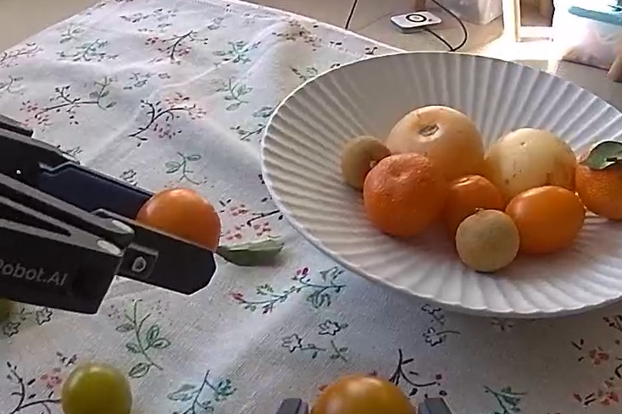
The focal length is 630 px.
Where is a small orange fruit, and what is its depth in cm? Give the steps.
Position in the image: (402, 192)
Opposite edges: (369, 220), (437, 168)
Apparent span = sqrt((437 - 369)^2 + (220 - 168)^2) = 86 px
Physical span: about 3.8 cm
Depth = focal length * physical span / apparent span = 630 * 3.8 / 86 = 27.8 cm
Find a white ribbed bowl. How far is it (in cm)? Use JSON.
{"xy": [364, 96], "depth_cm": 35.1}
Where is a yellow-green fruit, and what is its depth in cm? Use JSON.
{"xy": [96, 394], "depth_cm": 22.5}
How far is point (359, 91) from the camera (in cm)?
35.1
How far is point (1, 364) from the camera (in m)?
0.255
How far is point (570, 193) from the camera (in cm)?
27.5
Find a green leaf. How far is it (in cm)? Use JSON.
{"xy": [604, 153], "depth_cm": 27.5}
